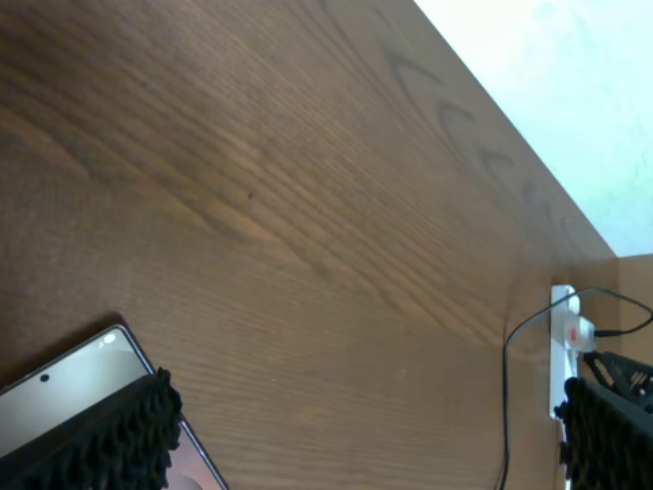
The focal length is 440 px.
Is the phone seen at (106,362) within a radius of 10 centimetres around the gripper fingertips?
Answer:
no
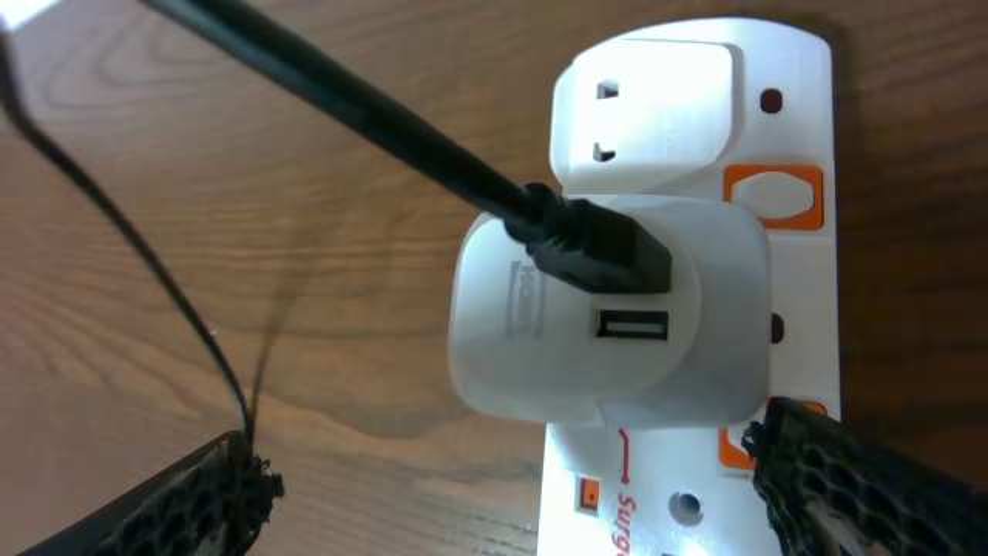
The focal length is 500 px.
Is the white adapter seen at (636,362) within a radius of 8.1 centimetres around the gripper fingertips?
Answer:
yes
